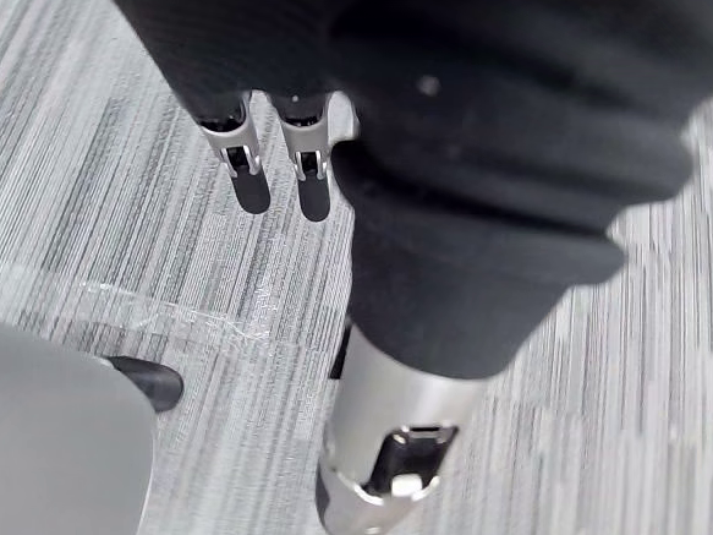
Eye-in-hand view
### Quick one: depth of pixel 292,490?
55.2 cm

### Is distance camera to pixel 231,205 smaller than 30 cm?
No

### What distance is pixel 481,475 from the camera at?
68.8 cm

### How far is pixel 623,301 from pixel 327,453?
116.3 cm

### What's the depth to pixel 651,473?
91.7 cm

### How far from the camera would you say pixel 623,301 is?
99.7 cm

